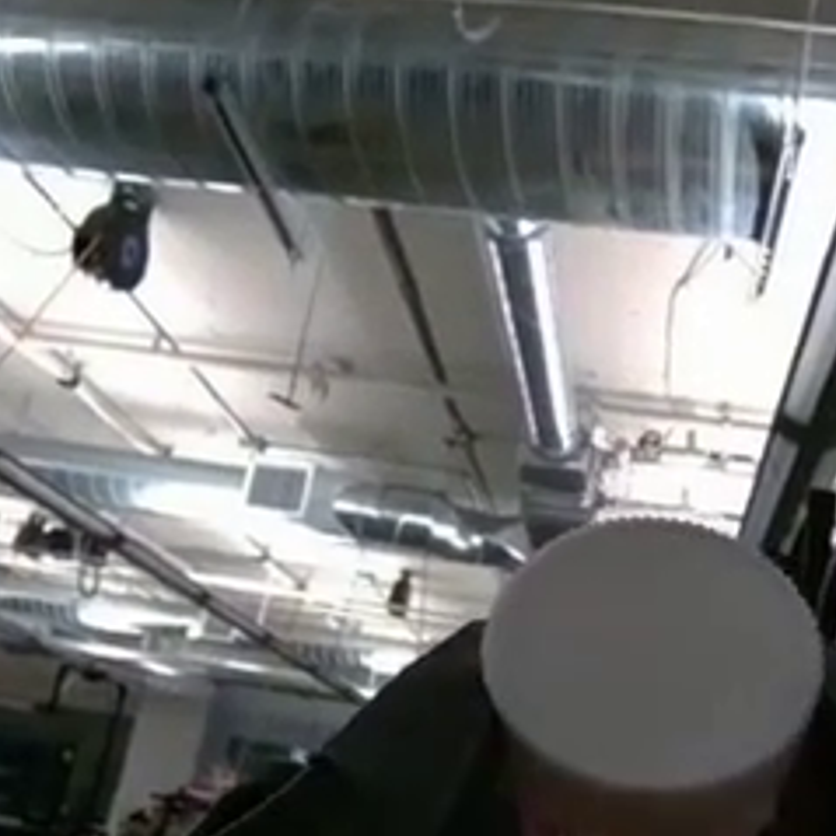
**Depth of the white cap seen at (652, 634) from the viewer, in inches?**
3.5

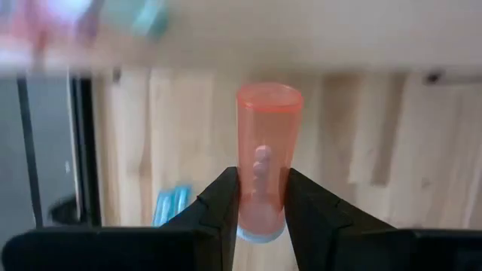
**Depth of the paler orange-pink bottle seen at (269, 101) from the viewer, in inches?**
3.5

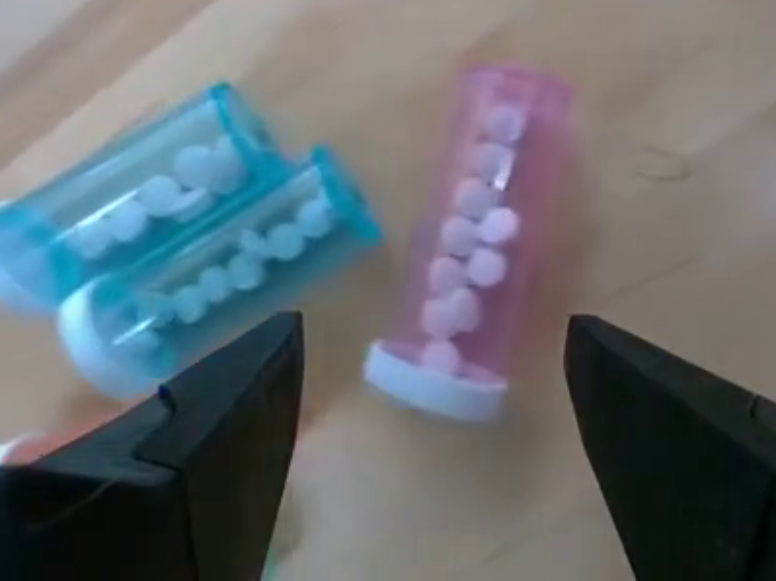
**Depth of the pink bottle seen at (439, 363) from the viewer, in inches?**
4.8

